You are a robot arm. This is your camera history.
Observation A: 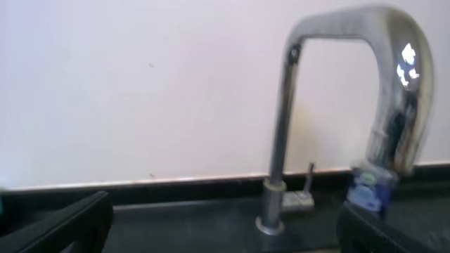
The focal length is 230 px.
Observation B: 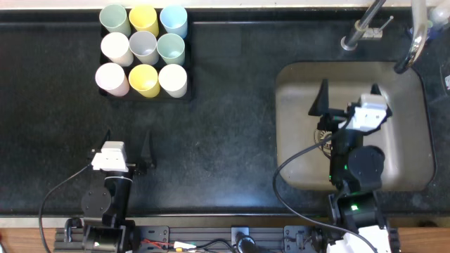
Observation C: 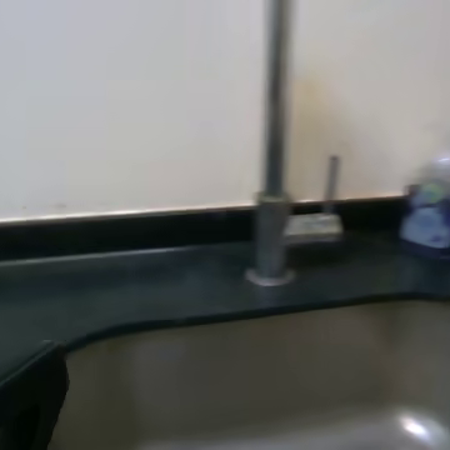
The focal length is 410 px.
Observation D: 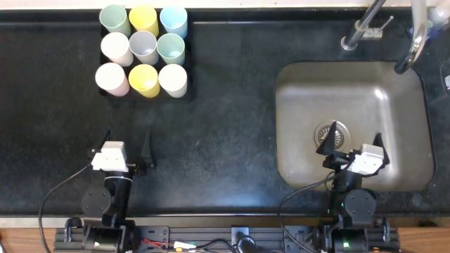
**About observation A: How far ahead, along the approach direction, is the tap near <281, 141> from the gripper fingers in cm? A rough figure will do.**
Approx. 24 cm.

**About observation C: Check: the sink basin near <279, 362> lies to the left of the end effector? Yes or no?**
No.

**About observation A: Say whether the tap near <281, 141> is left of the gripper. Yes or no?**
No.

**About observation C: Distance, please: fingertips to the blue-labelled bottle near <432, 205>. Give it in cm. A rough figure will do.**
My estimate: 43 cm.

